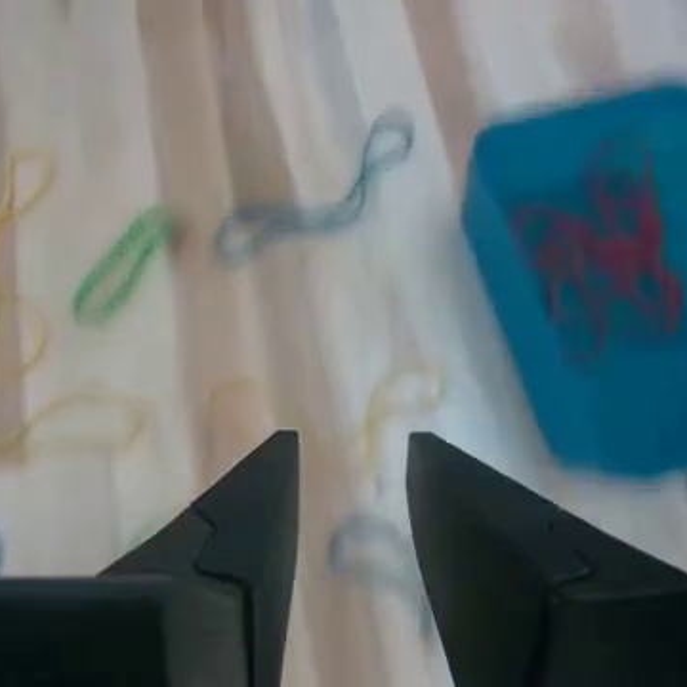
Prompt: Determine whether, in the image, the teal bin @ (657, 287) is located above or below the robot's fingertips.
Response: above

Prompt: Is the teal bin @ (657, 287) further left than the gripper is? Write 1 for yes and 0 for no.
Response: 0

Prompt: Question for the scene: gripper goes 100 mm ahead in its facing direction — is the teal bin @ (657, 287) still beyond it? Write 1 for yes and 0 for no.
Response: 1

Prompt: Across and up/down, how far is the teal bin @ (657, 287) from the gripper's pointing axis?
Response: right by 194 mm, down by 34 mm

